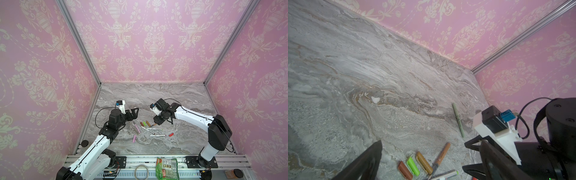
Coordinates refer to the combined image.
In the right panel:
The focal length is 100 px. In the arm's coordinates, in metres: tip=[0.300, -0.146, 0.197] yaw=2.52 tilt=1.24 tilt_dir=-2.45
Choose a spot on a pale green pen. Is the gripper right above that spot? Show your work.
Pale green pen: pixel (458, 119)
Spot straight below the gripper: (376, 162)
Error right in the image ≈ 0.276 m
Error up in the image ≈ 0.152 m
Image right, in the arm's axes = (cos(yaw), sin(yaw)) = (cos(2.52), sin(2.52)) = (-0.813, 0.582)
Image up, in the arm's axes = (-sin(yaw), cos(yaw)) = (-0.582, -0.813)
Move = error right × image right + error up × image up = 0.276 × (-0.813, 0.582) + 0.152 × (-0.582, -0.813) = (-0.313, 0.037) m
Goal = tip + move = (0.300, -0.146) + (-0.313, 0.037) = (-0.013, -0.109) m
Length of the move = √((-0.313)² + 0.037²) = 0.315 m
Lined up (within 0.02 m)? 0.315 ≥ 0.02, so no
